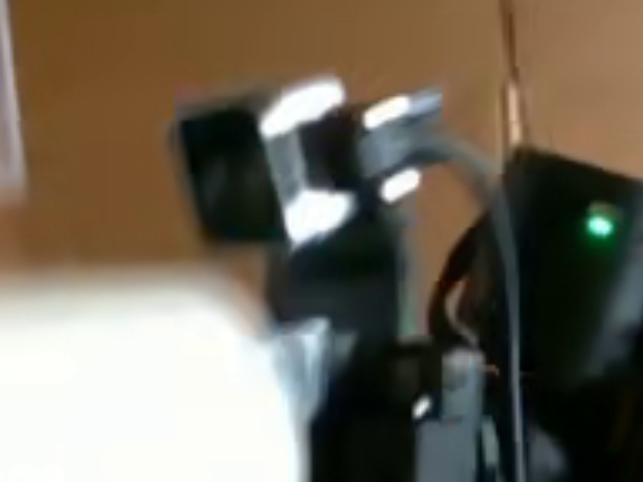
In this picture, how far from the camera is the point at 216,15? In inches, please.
38.8 inches.
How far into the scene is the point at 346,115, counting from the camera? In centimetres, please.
27.4 centimetres.
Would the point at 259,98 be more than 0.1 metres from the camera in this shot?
Yes.
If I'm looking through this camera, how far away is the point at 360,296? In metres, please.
0.277 metres.
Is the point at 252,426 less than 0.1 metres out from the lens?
No.
